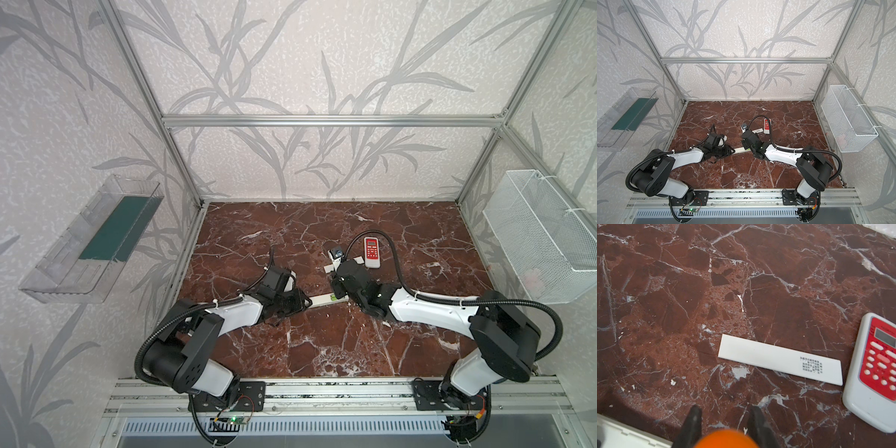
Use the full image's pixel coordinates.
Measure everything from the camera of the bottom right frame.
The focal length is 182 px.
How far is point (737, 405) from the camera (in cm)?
20.0
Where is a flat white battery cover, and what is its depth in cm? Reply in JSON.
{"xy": [779, 360], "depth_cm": 22.2}
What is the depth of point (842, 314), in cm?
26.7
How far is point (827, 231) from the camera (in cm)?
35.2
